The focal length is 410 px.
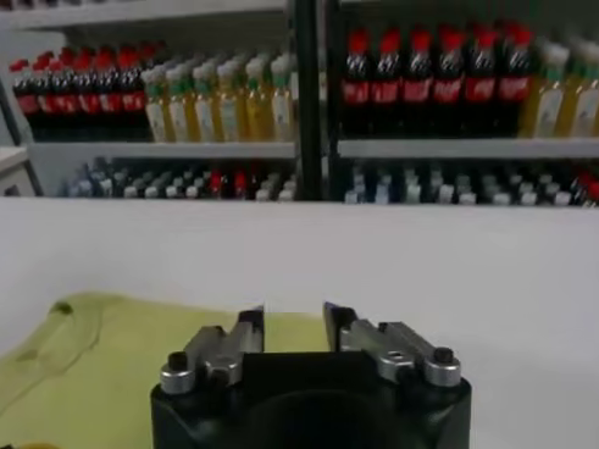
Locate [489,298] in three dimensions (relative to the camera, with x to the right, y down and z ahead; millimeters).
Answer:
(182, 71, 391)

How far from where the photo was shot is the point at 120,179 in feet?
4.226

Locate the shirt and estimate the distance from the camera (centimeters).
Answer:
(77, 367), 33.8 centimeters

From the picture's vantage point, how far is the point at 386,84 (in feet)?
3.195

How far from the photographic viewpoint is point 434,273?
42.8cm

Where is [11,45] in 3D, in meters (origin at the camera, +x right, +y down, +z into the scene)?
(-1.081, -0.670, 1.479)

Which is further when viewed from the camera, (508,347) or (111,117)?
(111,117)

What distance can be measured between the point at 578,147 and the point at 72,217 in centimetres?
103.7

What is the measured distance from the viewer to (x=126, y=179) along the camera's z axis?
4.280 ft

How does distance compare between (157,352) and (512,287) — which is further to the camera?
(512,287)

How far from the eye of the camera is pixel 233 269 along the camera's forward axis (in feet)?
1.493

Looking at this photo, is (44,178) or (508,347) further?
(44,178)

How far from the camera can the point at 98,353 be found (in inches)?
13.95

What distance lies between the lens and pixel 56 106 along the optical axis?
1.159 meters

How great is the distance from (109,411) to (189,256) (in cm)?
21.2

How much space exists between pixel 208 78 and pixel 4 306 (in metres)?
0.801

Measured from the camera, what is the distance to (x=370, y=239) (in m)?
0.491

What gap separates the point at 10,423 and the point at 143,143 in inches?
37.73
